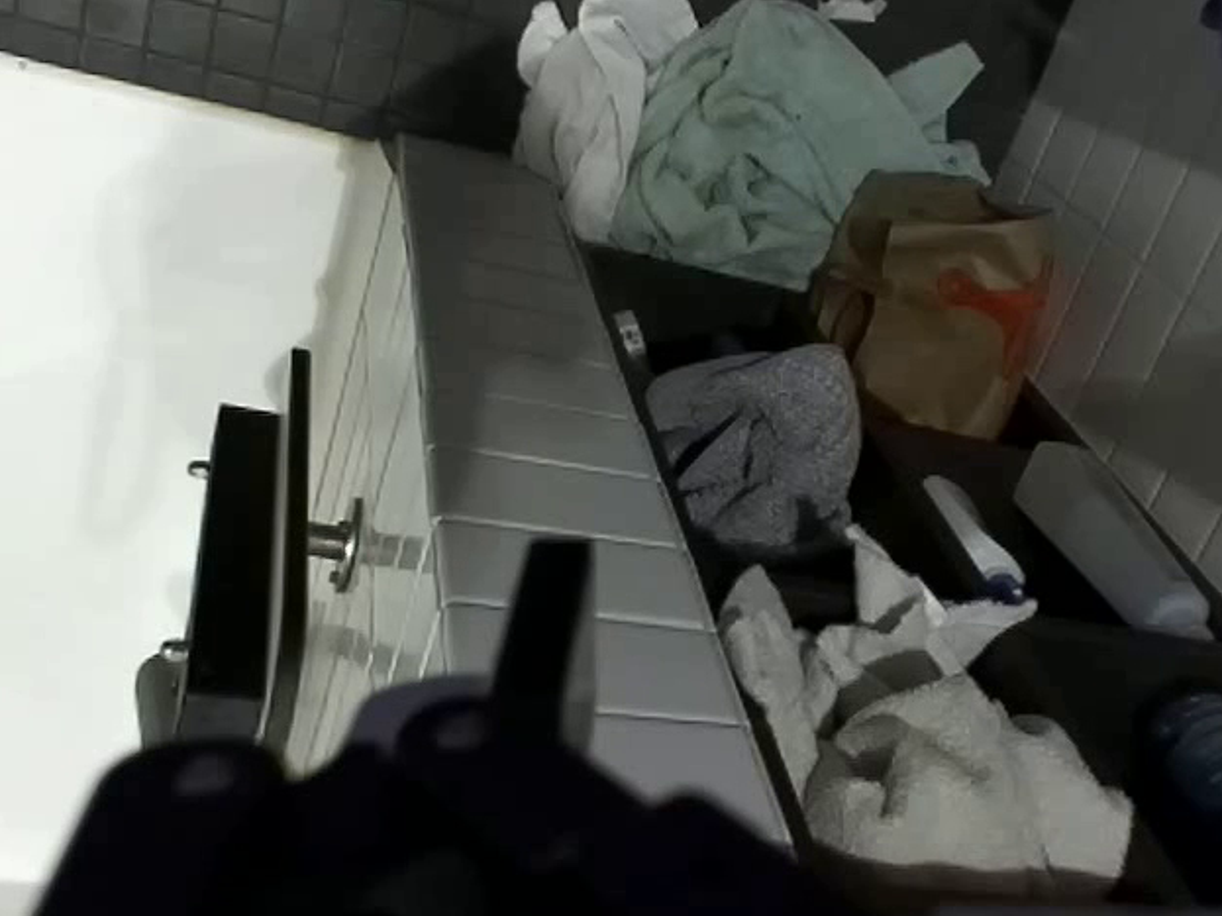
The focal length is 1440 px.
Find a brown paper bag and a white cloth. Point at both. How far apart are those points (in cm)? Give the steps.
Brown paper bag: pixel (932, 277), depth ~ 121.7 cm
White cloth: pixel (585, 65), depth ~ 131.7 cm
Gap in the image plane ~ 36.7 cm
Depth gap = 131.7 - 121.7 = 10.0 cm
Total distance = sqrt(gap in the image plane**2 + depth gap**2) = sqrt(36.7**2 + 10.0**2) = 38.0 cm
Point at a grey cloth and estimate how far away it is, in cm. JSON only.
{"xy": [760, 408], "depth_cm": 104.4}
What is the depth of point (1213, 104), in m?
1.196
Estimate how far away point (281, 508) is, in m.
0.827
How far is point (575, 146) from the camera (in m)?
1.324
